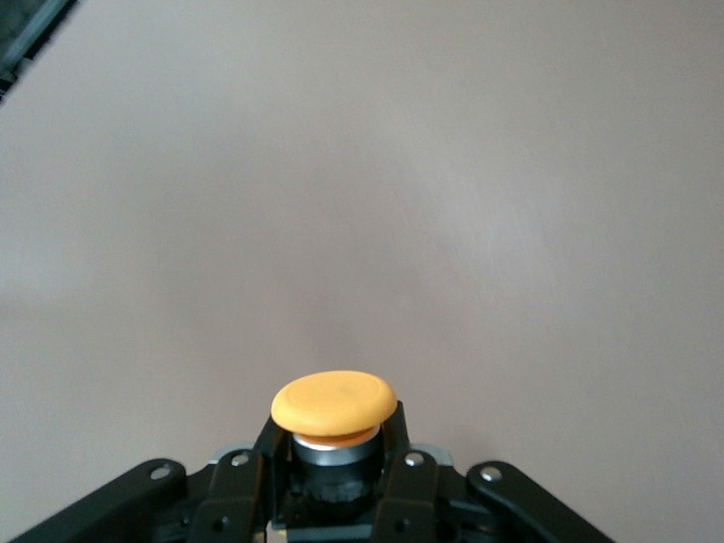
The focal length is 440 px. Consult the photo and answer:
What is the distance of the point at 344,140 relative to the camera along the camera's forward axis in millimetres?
359

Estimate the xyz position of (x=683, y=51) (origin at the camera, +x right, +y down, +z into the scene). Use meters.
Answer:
(0.195, -0.138, 0.268)

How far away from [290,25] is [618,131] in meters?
0.30

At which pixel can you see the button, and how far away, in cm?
(334, 405), 12.9 cm

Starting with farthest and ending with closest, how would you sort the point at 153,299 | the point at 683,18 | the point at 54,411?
the point at 54,411
the point at 153,299
the point at 683,18

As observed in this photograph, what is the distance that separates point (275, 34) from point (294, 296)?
25.7 cm

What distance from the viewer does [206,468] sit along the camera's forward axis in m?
0.12

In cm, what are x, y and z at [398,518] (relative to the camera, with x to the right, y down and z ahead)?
(0.7, 4.8, 8.7)

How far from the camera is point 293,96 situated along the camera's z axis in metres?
0.39

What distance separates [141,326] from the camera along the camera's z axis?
415 millimetres

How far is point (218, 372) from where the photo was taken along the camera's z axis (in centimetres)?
36.7

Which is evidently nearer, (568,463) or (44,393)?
(568,463)

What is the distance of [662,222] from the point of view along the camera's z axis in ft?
0.84

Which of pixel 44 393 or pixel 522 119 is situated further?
pixel 44 393

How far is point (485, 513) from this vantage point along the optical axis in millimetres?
103

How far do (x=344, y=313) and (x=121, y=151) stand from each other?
33.7cm

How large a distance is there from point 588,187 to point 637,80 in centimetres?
7.4

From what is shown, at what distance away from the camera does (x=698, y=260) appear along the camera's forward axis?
0.24 m
